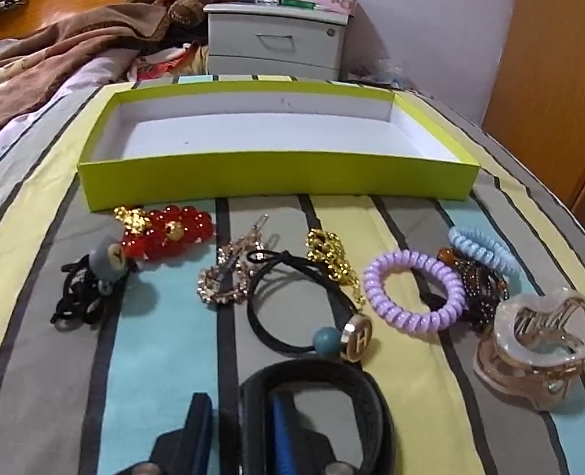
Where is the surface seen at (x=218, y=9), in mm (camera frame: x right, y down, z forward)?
(-179, -680, 876)

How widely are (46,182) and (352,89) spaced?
294mm

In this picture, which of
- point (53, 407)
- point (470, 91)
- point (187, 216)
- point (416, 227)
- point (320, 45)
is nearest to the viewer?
point (53, 407)

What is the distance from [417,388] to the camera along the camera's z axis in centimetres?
13.6

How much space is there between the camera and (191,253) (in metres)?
0.18

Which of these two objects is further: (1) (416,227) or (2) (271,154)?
(1) (416,227)

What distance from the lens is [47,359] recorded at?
119mm

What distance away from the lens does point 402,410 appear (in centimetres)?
12.7

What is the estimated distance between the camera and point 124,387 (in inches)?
4.61

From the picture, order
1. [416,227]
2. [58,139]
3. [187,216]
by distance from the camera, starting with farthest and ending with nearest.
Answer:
[58,139] → [416,227] → [187,216]

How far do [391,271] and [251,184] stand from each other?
97mm

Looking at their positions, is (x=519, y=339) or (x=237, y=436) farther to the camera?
(x=519, y=339)

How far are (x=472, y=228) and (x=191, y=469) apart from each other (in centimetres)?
24.3

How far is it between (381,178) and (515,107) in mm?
1153

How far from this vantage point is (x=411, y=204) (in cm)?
24.8

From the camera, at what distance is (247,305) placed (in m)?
0.15

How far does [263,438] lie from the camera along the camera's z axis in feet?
0.34

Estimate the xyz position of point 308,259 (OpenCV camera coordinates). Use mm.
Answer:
(8, 11, 185)

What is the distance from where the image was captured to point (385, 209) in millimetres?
237

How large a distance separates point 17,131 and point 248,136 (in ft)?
1.36

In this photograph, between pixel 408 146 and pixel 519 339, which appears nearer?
pixel 519 339

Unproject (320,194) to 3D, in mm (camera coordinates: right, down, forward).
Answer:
(19, -29, 237)

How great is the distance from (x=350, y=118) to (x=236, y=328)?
279 mm
